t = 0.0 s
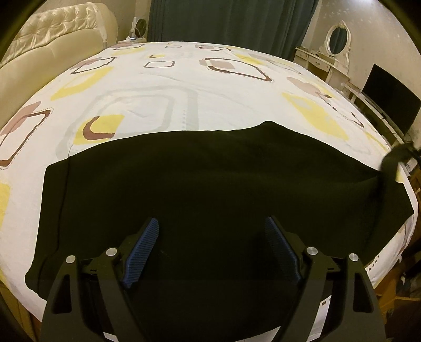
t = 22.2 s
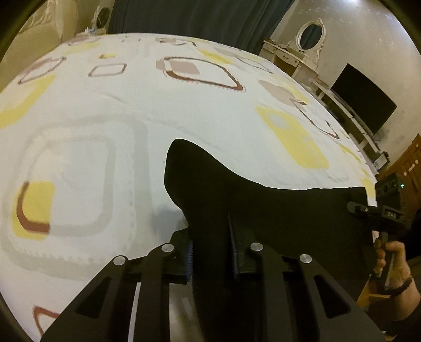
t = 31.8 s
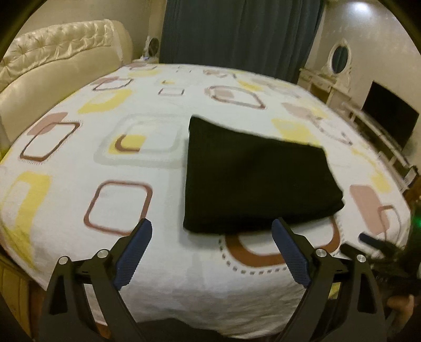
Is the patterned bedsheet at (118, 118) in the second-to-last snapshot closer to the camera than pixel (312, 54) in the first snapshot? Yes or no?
Yes

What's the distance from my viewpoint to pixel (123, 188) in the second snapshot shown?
16 centimetres

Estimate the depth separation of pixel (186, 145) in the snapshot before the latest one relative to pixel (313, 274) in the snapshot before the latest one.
6 centimetres

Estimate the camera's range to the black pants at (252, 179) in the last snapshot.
23 centimetres

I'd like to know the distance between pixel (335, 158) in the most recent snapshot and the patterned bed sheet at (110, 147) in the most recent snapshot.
64 centimetres

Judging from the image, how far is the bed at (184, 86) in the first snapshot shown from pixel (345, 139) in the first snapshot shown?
43 centimetres

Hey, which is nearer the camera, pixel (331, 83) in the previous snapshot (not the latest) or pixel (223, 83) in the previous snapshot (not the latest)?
Pixel (223, 83) in the previous snapshot (not the latest)

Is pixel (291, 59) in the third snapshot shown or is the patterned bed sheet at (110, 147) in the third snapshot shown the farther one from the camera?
Pixel (291, 59) in the third snapshot shown

